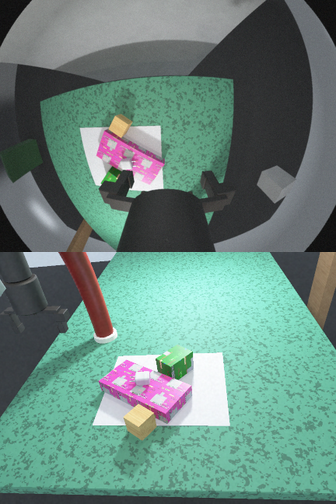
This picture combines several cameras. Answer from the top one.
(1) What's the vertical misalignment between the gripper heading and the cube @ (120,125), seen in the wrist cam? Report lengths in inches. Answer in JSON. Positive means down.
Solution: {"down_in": -0.6}
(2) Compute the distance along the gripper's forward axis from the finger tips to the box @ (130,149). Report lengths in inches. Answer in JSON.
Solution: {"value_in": 9.7}
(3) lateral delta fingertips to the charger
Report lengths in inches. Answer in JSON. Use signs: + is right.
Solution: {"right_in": -5.6}
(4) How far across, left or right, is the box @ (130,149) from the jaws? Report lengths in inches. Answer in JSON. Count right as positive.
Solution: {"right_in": -5.3}
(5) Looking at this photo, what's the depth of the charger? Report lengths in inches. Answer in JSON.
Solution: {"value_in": 14.5}
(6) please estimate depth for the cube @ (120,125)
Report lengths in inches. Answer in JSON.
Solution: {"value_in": 13.8}
